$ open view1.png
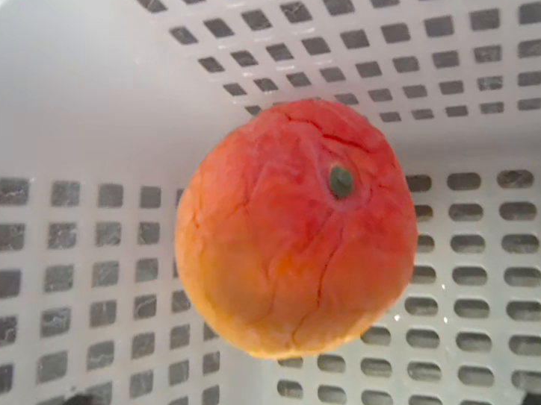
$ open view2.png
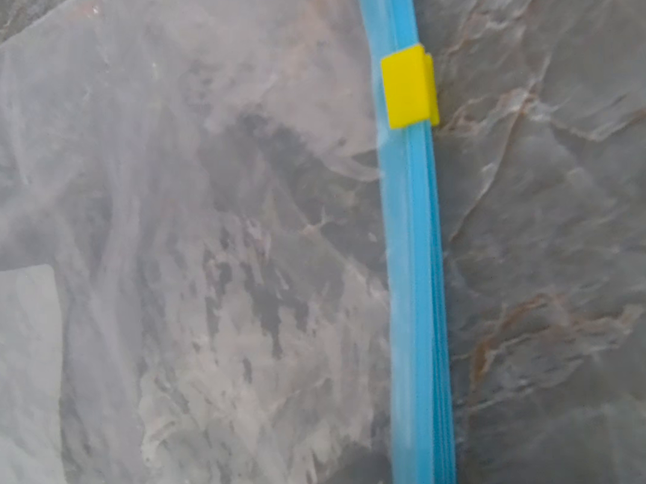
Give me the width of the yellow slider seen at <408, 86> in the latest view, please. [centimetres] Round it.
1 centimetre
